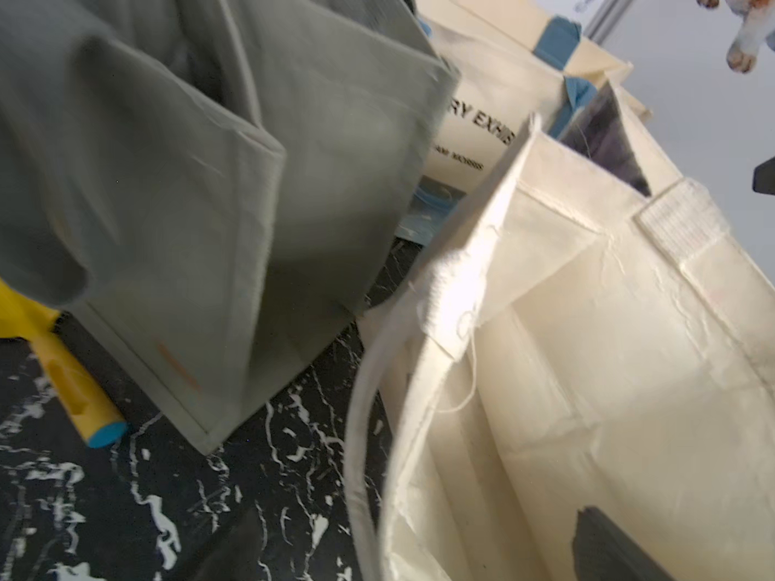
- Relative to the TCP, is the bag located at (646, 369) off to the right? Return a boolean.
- True
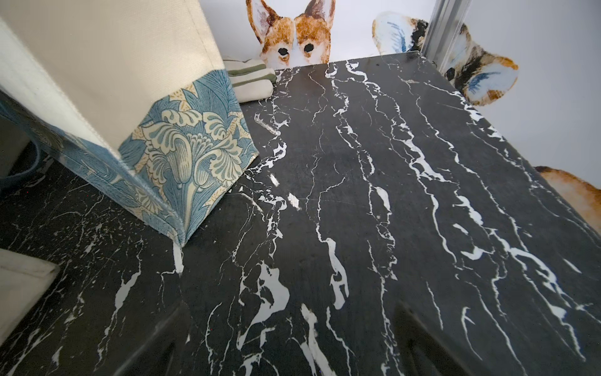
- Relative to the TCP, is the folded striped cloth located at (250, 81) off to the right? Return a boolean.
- False
